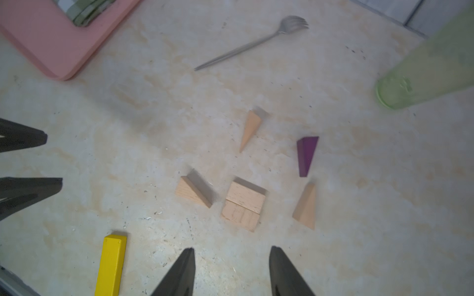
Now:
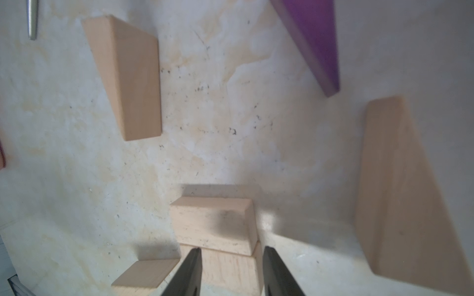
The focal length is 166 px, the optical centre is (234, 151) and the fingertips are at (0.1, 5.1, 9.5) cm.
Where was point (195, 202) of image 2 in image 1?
[244, 185]
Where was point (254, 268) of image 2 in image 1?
[257, 219]
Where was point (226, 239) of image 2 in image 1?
[252, 204]
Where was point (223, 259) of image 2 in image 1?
[246, 212]
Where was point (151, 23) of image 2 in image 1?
[261, 120]
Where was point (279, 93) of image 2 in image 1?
[288, 168]
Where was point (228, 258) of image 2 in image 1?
[249, 212]
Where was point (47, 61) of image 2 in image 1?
[195, 84]
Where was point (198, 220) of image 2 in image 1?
[243, 192]
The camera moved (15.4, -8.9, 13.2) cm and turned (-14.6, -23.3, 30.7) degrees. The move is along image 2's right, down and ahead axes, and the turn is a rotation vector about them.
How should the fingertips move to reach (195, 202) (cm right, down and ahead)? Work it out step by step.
In image 1: (244, 185)
Lens distortion: small
With the camera's turn undone = (244, 185) rotated by (14.6, 23.3, -30.7) degrees = (321, 115)
Disparity in x = 321 − 195 = 126 px
Pixels from centre = 321 − 234 = 87 px
Depth = (focal length × move right − pixels from centre × move ahead) ÷ disparity = (166 × 15.4 − 87 × 13.2) ÷ 126 = (2556.4 − 1148.4) ÷ 126 = 1408 ÷ 126 = 11.2 cm
Right of the camera ≈ -2.6 cm
Down from the camera ≈ 3.2 cm
Offset = (right, down, depth) − fingertips = (-2.6, 3.2, 11.2) − (0.1, 5.1, 9.5) = (-2.7, -1.9, 1.7) cm
If I closed now, would that point be between the fingertips? no
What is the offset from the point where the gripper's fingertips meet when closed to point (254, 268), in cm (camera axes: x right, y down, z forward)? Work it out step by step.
In image 1: (257, 219)
Lens distortion: small
With the camera's turn undone = (257, 219) rotated by (14.6, 23.3, -30.7) degrees = (354, 140)
Disparity in y = 140 − 268 = -128 px
Pixels from centre = 140 − 151 = -11 px
Depth = (focal length × move down − pixels from centre × move ahead) ÷ disparity = (166 × (-8.9) − (-11) × 13.2) ÷ (-128) = (-1477.4 − (-145.2)) ÷ (-128) = -1332.2 ÷ (-128) = 10.4 cm
Right of the camera ≈ 1.3 cm
Down from the camera ≈ 6.8 cm
Offset = (right, down, depth) − fingertips = (1.3, 6.8, 10.4) − (0.1, 5.1, 9.5) = (1.2, 1.7, 0.9) cm
If I closed now, would that point be between the fingertips? no
